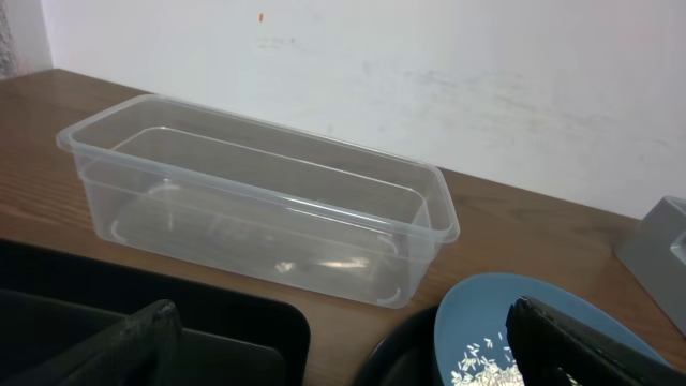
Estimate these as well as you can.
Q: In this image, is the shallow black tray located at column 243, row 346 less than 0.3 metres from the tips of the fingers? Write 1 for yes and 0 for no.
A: 1
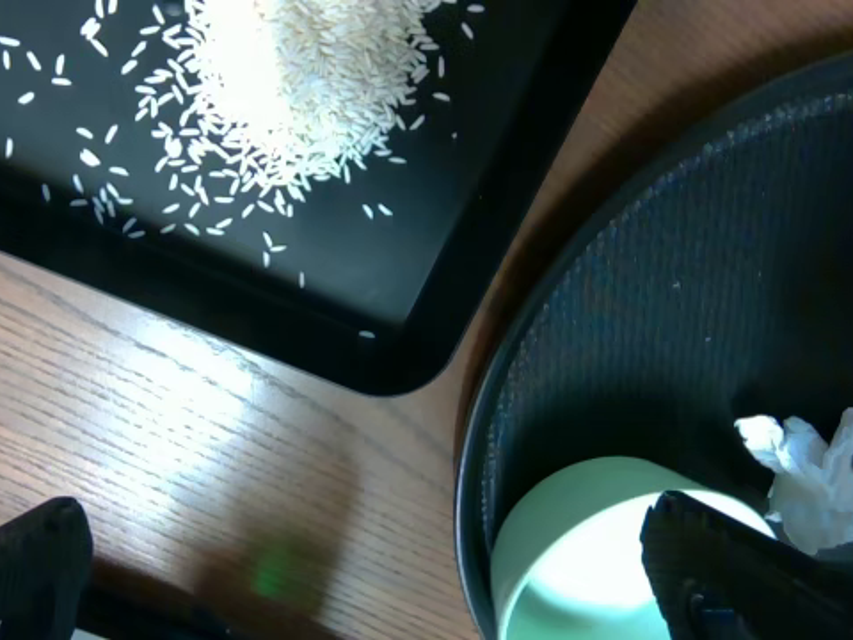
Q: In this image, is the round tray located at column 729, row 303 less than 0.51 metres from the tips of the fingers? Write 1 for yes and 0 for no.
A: 1
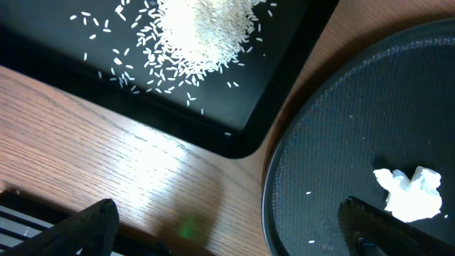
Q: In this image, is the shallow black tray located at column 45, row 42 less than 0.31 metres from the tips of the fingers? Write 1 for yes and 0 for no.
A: 1
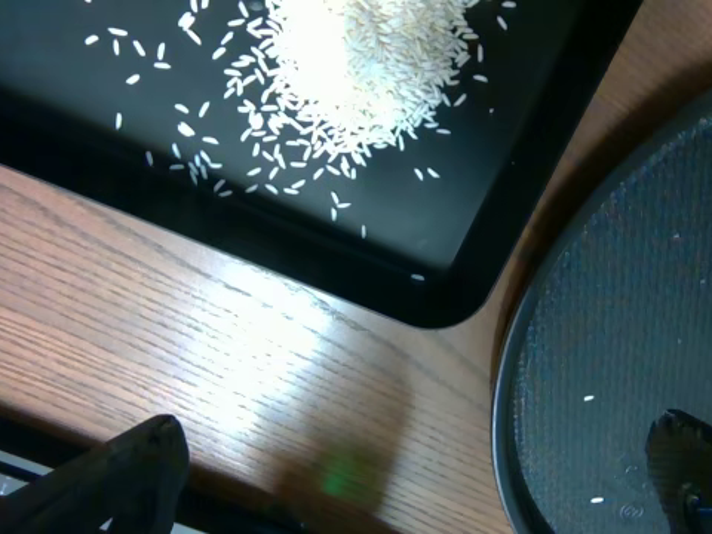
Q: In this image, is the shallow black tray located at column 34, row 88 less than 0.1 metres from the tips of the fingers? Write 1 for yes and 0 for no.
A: 0
